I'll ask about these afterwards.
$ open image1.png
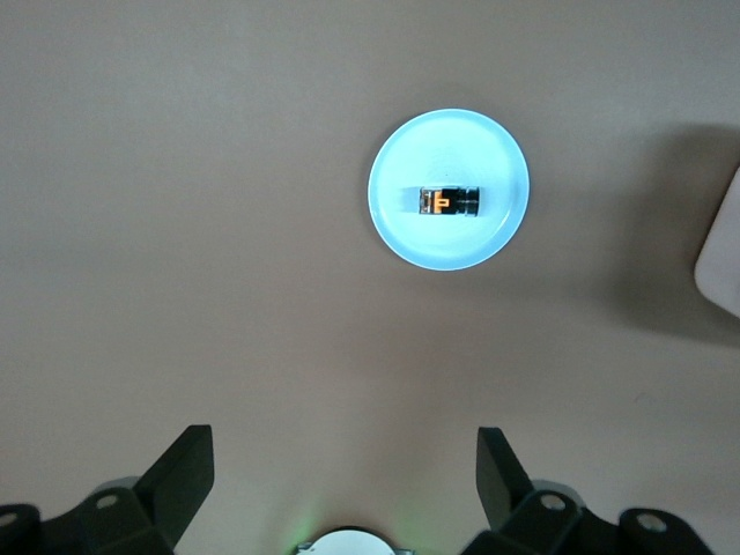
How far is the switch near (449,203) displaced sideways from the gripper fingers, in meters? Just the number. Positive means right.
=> +0.094
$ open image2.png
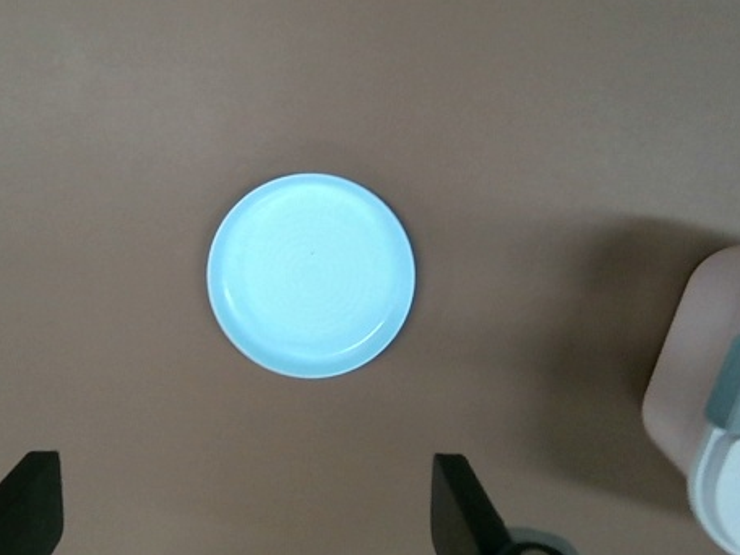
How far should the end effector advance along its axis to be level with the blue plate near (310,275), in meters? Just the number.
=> 0.417
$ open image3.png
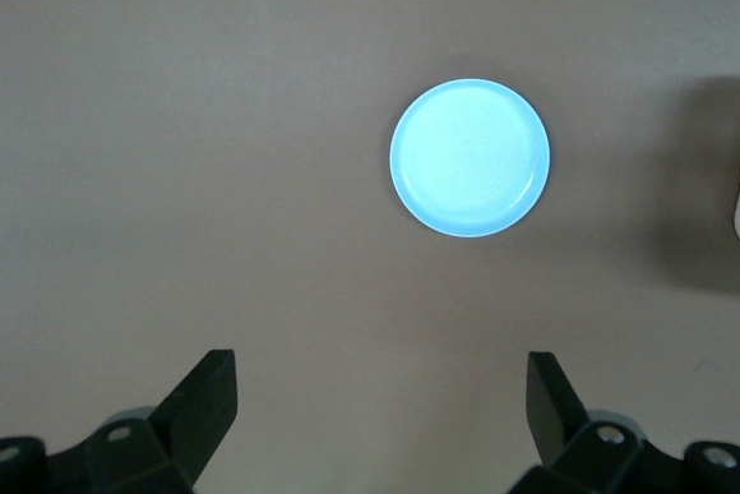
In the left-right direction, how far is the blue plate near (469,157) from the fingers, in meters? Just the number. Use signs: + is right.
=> +0.077
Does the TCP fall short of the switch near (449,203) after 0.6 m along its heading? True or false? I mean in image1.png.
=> False.
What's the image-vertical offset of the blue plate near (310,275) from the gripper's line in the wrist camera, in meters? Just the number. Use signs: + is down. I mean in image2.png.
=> -0.005
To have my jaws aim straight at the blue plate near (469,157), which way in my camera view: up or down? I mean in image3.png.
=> up
